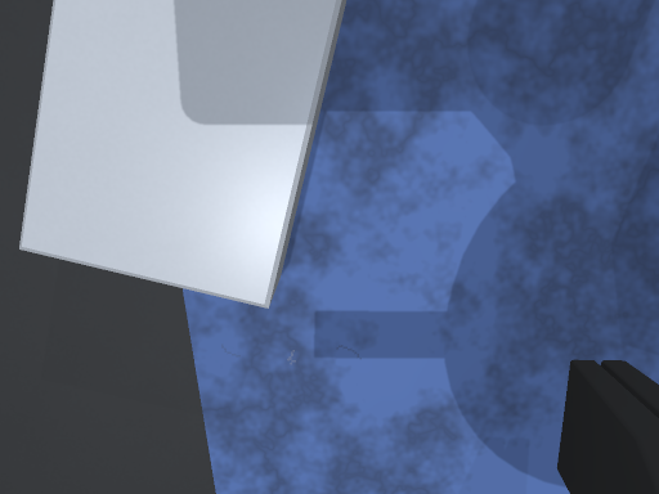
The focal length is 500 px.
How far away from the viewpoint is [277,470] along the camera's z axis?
4.52 inches

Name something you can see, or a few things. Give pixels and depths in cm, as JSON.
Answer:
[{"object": "box", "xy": [178, 138], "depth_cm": 7.9}]

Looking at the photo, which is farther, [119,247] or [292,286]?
[292,286]

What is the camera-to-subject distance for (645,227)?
0.343 feet

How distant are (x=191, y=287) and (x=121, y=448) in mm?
56

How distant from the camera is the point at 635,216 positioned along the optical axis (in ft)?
0.34

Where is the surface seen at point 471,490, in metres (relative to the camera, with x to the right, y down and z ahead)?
(0.033, 0.056, 0.116)

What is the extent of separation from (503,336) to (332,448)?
4.6 centimetres

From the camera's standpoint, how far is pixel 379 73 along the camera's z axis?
99 millimetres

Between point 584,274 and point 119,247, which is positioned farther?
point 584,274

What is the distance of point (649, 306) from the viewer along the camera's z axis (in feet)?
0.35

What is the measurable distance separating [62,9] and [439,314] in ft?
0.29

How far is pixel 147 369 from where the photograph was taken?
111 millimetres

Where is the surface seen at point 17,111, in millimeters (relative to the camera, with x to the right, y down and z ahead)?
(-62, -27, 101)

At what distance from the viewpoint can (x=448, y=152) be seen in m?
0.10

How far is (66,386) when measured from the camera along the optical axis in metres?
0.11

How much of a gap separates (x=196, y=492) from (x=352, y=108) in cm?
9.3
